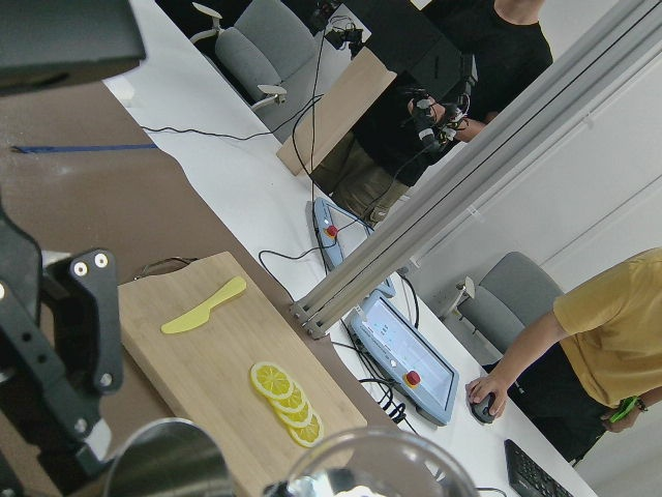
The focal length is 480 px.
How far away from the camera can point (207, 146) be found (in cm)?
117.1

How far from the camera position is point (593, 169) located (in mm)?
2264

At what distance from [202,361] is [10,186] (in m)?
0.305

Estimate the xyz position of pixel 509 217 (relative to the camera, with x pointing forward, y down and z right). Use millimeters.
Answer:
(2451, -148, 908)

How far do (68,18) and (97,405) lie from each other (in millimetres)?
142

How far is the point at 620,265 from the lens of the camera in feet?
4.347

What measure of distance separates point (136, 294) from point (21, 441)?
192mm

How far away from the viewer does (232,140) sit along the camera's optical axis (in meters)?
1.280

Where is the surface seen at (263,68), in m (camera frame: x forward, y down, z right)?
(2.388, -0.888, -0.344)

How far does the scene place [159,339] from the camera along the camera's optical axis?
1.764 ft

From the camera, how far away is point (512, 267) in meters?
2.327

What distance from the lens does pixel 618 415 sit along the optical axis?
1524 mm

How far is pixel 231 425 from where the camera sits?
1.728 ft

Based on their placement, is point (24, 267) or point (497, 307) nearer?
point (24, 267)

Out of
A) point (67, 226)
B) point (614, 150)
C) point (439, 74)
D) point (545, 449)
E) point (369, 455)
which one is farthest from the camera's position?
point (614, 150)

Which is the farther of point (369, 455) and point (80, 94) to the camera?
point (80, 94)

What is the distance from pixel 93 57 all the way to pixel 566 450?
188.9 centimetres

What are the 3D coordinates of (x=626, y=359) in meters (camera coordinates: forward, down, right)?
(1.404, 0.332, 0.865)

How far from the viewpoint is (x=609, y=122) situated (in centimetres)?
219.7

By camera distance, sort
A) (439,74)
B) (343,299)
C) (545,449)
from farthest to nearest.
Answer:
1. (545,449)
2. (439,74)
3. (343,299)

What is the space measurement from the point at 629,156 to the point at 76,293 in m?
2.527

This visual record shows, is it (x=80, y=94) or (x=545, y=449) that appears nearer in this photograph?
(x=80, y=94)

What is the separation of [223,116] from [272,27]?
1.278 meters
